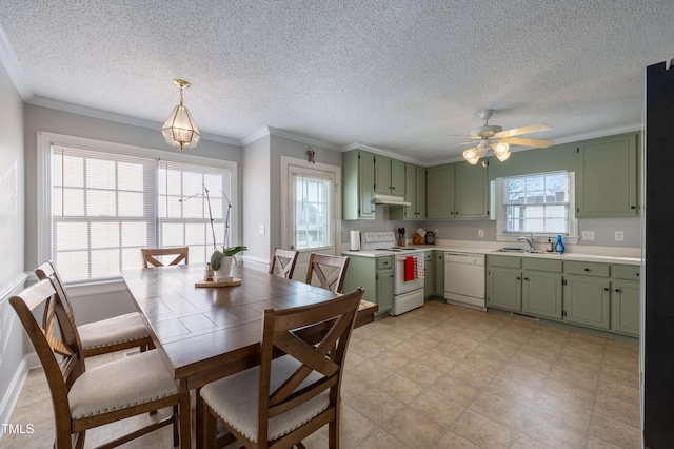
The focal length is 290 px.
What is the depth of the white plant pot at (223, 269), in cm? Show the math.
Opposite edges: (224, 256), (222, 282)
Physical size ≈ 18.7 cm
Apparent size = sqrt((224 - 222)^2 + (282 - 256)^2) = 26 px
Depth = focal length * physical size / apparent size = 290 * 18.7 / 26 = 208.6 cm
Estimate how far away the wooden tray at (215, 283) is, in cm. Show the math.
Opposite edges: (194, 284), (241, 281)
Physical size ≈ 32.5 cm
Apparent size = sqrt((241 - 194)^2 + (284 - 281)^2) = 47 px
Depth = focal length * physical size / apparent size = 290 * 32.5 / 47 = 200.5 cm
